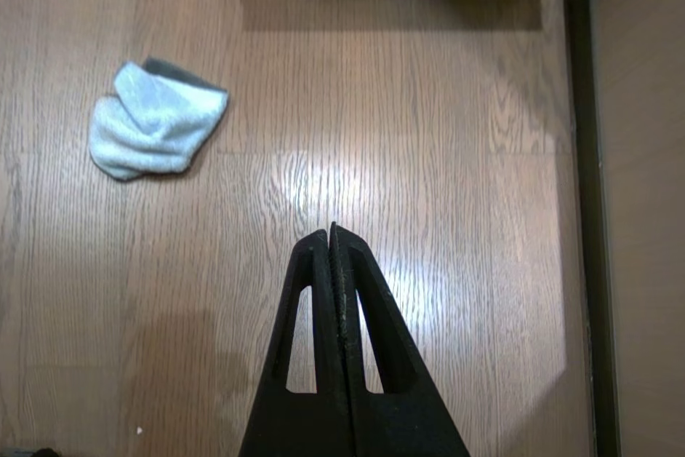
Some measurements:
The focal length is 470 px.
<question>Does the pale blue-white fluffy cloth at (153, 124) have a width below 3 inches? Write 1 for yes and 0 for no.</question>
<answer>0</answer>
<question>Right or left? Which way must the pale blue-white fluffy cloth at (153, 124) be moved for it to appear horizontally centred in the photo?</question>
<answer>right</answer>
